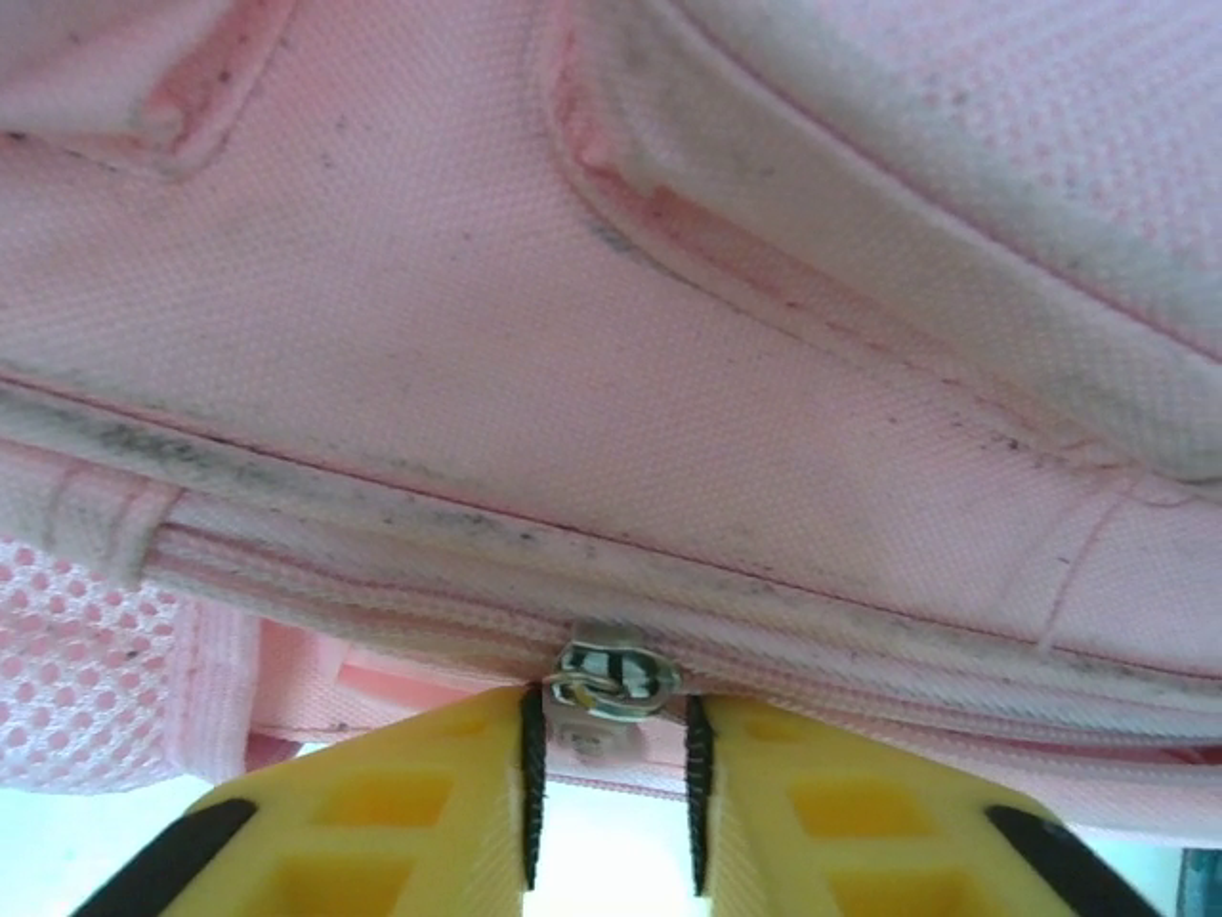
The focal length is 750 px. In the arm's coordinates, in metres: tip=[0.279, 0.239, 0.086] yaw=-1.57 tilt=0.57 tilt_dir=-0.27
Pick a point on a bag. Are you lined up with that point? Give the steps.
Bag: at (774, 335)
Where the gripper would land: (618, 726)
Gap right in the image ≈ 0.010 m
Gap up in the image ≈ 0.044 m
Image right, in the arm's axes = (cos(yaw), sin(yaw)) = (cos(-1.57), sin(-1.57)) = (0.001, -1.000)
Image up, in the arm's axes = (-sin(yaw), cos(yaw)) = (1.000, 0.001)
Move = gap right × image right + gap up × image up = 0.010 × (0.001, -1.000) + 0.044 × (1.000, 0.001) = (0.044, -0.010) m
Target = tip + move = (0.279, 0.239) + (0.044, -0.010) = (0.323, 0.229) m
Length of the move = √(0.044² + (-0.010)²) = 0.045 m
Lined up (within 0.02 m)? 0.045 ≥ 0.02, so no
